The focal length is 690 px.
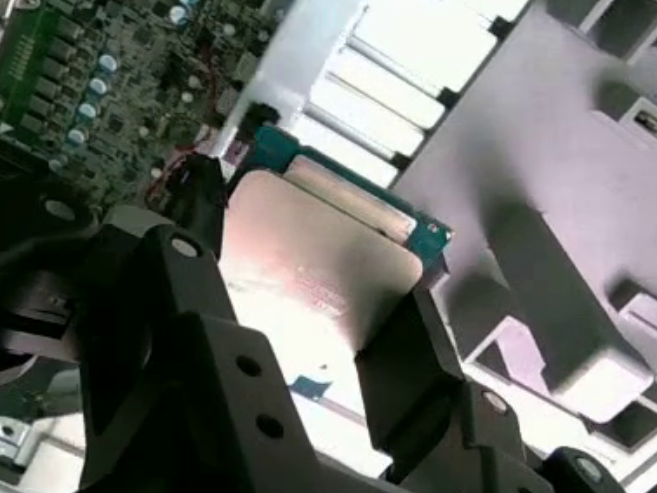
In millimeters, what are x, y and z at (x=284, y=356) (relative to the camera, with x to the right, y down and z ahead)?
(-10, 25, 157)

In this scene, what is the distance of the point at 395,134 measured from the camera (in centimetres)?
37.0

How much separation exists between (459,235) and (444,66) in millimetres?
91

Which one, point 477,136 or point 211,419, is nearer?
point 211,419

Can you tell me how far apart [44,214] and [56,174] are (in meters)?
0.272

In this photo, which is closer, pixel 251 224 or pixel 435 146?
pixel 251 224

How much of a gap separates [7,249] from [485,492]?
0.073 m

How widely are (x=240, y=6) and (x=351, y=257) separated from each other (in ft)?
0.698

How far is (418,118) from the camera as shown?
1.204 ft

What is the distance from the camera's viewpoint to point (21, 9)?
1.038ft

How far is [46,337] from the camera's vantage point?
0.341 feet

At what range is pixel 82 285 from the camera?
104 mm

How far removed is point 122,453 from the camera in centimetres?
9.0

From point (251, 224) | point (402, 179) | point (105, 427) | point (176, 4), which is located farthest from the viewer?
point (402, 179)

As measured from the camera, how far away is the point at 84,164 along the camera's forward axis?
0.352 meters

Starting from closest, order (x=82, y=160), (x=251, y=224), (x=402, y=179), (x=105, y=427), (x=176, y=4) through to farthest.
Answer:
(x=105, y=427)
(x=251, y=224)
(x=176, y=4)
(x=82, y=160)
(x=402, y=179)

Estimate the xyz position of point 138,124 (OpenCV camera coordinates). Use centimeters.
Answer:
(-9.6, -6.2, 34.4)

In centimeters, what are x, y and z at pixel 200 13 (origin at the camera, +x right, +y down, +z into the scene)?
(-5.9, -10.8, 32.2)

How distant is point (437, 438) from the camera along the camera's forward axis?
0.399 ft

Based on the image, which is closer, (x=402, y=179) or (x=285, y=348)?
(x=285, y=348)

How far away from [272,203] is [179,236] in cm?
2.9

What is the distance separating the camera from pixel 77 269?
10.4 cm

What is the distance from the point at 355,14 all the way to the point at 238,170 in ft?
0.212
